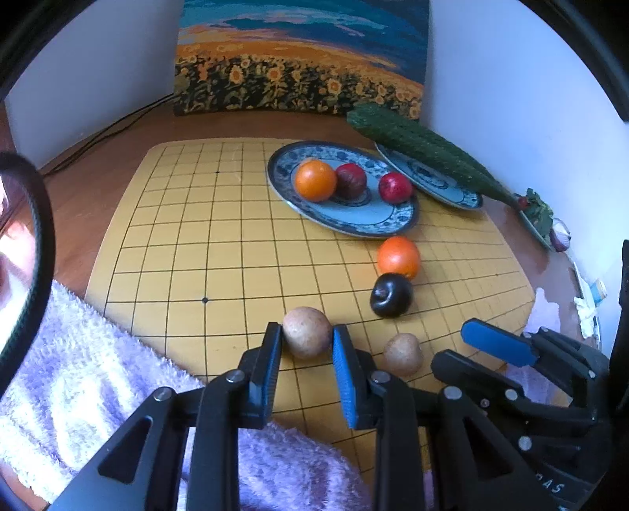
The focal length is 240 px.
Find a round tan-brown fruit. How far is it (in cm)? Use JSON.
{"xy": [307, 332], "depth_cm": 10.8}
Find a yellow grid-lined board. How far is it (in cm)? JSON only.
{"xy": [196, 236], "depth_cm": 15.6}
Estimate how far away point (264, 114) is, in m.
0.32
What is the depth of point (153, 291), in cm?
12.6
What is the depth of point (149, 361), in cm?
9.5
